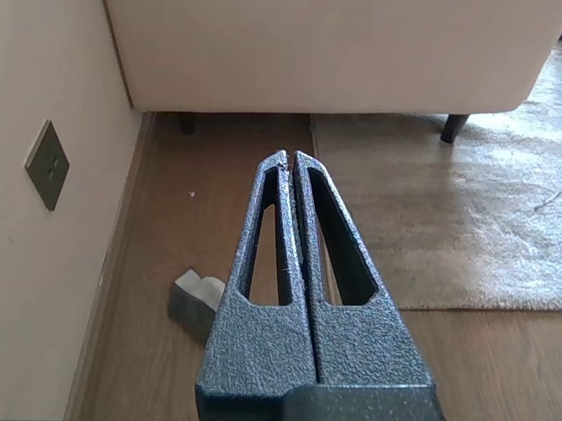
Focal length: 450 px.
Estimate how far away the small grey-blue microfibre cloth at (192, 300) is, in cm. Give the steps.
Physical size ≈ 10.1 cm
Opposite edges: (183, 329), (200, 277)
Size in pixels = √((200 - 183)² + (329 - 277)²) = 55 px
Depth = focal length · physical size / size in pixels = 450 · 10.1 / 55 = 82.6 cm
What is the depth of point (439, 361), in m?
0.767
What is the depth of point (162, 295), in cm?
84.3
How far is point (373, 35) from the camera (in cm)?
82.0
